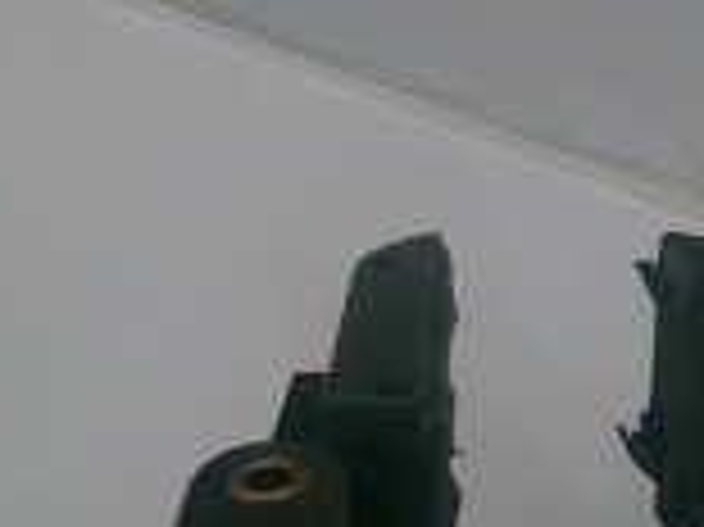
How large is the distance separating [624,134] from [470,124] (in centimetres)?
4.2

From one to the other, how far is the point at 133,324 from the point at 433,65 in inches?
4.53

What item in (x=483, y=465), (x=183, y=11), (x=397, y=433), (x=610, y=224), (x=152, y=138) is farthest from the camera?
(x=183, y=11)

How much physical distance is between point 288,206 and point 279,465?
18.5cm

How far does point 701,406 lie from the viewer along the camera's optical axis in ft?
0.274

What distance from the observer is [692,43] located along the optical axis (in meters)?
0.285

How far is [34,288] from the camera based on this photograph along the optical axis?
0.798 ft

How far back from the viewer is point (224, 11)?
0.312 meters

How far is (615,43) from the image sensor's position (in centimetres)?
28.7

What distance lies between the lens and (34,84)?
295 mm

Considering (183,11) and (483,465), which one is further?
(183,11)

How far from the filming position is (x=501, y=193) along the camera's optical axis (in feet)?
0.824

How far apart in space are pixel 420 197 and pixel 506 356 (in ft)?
0.175

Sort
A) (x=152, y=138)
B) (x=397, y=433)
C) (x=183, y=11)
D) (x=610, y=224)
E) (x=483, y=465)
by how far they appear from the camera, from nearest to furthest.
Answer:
(x=397, y=433) < (x=483, y=465) < (x=610, y=224) < (x=152, y=138) < (x=183, y=11)

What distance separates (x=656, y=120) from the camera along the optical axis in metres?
0.264

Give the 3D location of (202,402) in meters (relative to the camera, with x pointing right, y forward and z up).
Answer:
(-0.031, 0.218, -0.030)

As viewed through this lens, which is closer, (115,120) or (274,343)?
(274,343)

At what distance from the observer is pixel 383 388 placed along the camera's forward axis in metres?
0.077

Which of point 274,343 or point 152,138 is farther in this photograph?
point 152,138

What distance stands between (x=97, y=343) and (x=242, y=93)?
0.295ft

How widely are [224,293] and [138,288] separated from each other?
0.068ft

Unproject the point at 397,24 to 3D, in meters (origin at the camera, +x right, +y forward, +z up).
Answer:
(0.015, 0.301, 0.073)

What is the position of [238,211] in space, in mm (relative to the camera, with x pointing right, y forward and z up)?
(-28, 254, 13)
